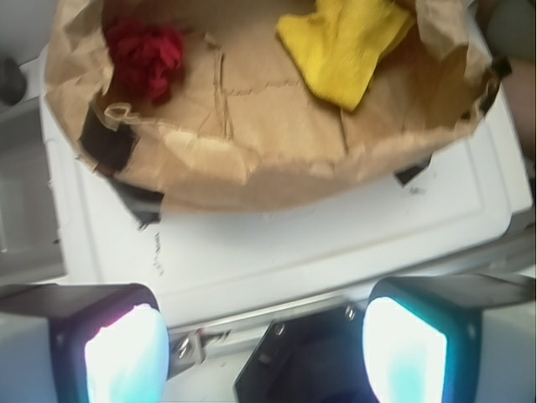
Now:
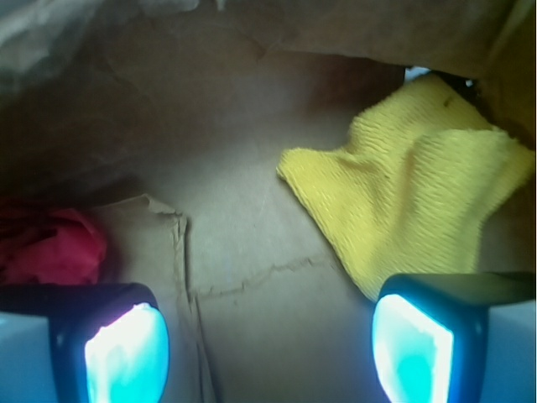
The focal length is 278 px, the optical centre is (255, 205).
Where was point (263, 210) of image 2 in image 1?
[265, 52]
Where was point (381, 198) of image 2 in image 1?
[326, 38]
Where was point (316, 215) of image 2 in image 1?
[294, 53]
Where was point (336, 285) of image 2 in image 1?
[302, 95]
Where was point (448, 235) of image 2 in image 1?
[352, 49]
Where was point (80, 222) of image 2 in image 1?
[173, 34]
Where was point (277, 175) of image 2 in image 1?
[274, 34]
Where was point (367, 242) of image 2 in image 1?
[318, 64]
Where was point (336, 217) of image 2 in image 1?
[304, 53]
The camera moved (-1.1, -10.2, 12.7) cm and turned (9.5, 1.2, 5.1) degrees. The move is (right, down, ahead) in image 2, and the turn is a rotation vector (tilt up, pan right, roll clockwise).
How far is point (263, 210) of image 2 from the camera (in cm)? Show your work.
Match in image 1: (265, 52)
Lens distortion: small
With the camera's turn undone = (265, 52) rotated by (-9.5, -1.2, -5.1) degrees = (248, 107)
Parallax in y = 107 - 210 = -103 px
Pixels from centre = 107 - 205 = -98 px
Depth = (focal length * move down - pixels from centre * move ahead) / parallax = (278 * (-10.2) - (-98) * 12.7) / (-103) = (-2835.6 - (-1244.6)) / (-103) = -1591 / (-103) = 15.4 cm
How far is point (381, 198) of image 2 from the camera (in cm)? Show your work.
Match in image 1: (326, 38)
Lens distortion: too large to triangulate
Estimated depth ~ 12.0 cm
